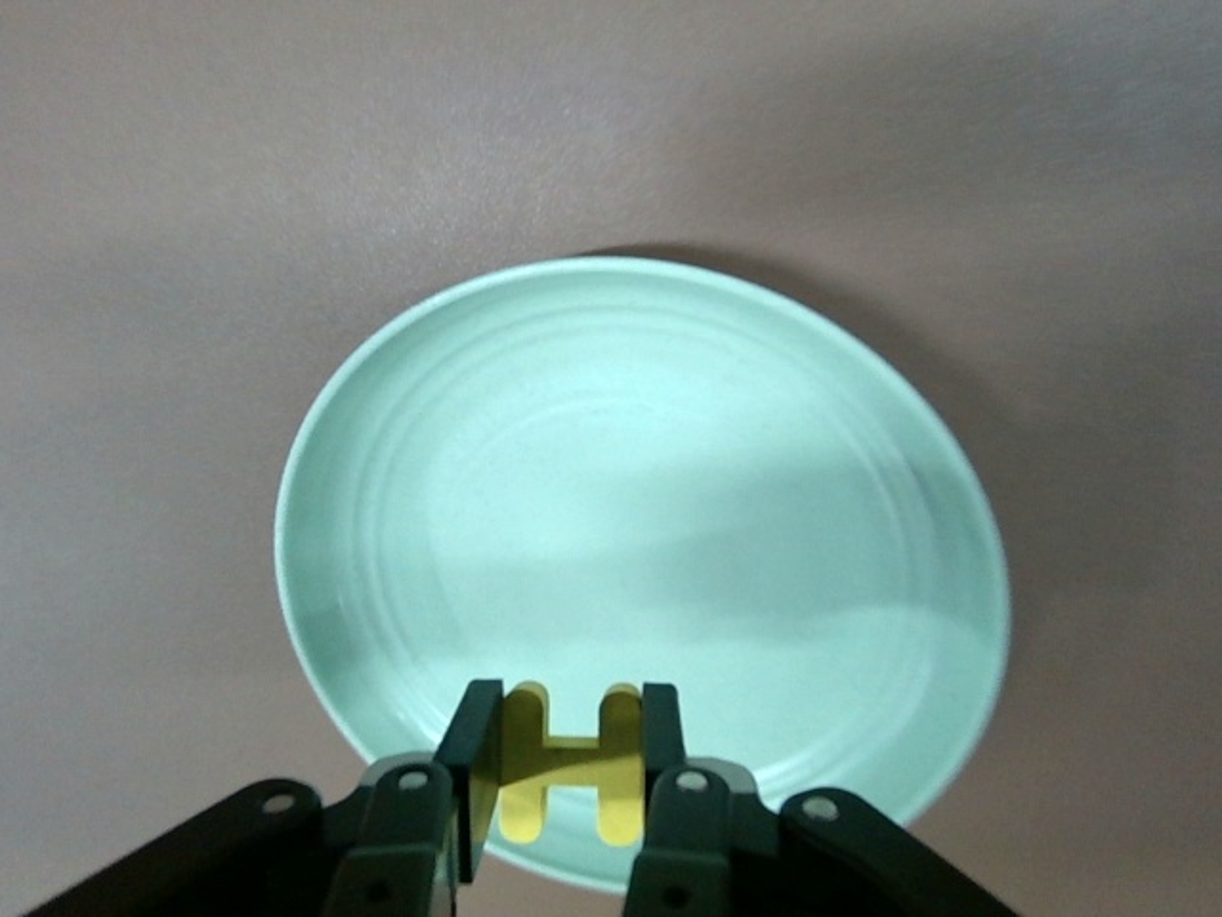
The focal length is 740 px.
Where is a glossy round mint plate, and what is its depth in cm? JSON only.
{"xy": [587, 476], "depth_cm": 21.3}
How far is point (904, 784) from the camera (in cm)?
20.8
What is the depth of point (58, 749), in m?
0.304
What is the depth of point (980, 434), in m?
0.193
